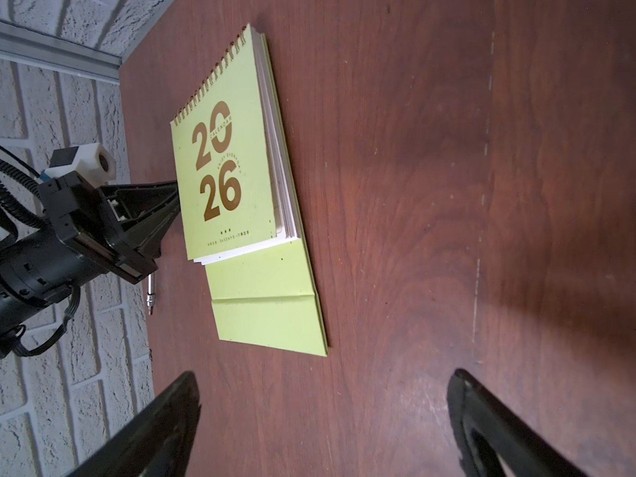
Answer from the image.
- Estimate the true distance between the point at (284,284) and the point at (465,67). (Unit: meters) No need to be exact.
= 0.16
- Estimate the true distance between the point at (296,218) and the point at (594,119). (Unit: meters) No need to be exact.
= 0.15
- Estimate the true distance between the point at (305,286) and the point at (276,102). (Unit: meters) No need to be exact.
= 0.12
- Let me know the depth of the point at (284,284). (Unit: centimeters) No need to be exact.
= 20
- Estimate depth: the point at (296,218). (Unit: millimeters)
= 181
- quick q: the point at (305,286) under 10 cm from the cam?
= no
